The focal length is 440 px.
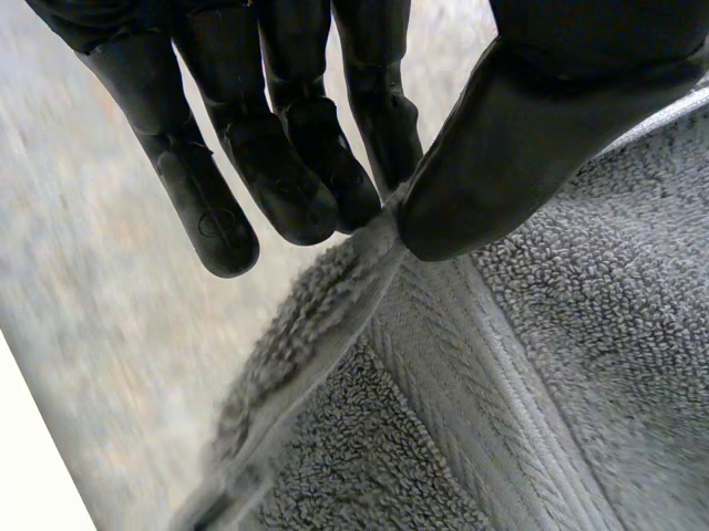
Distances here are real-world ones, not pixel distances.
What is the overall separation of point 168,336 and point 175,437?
140 millimetres

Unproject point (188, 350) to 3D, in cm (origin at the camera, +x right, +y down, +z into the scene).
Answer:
(-23.1, 11.3, 60.2)

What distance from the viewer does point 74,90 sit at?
56.7 centimetres

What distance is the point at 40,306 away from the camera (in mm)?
557

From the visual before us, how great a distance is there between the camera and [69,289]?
565mm

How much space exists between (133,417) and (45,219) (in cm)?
28.5

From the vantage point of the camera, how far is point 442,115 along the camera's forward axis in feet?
2.329

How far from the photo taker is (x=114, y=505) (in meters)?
0.575

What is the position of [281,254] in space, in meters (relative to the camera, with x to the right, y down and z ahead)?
(-0.108, -0.021, 0.637)

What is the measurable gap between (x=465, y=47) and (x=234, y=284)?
0.542 metres

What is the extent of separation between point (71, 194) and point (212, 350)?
0.278m

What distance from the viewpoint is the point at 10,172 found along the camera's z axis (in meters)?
0.548

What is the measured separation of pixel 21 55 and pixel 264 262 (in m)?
0.404

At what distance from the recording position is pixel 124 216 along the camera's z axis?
58.2cm

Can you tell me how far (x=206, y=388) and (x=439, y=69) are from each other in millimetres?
614

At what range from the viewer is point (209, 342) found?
610 mm

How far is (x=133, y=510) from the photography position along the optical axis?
0.581 metres

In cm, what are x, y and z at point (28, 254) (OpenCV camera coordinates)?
(-42.0, -1.8, 55.3)
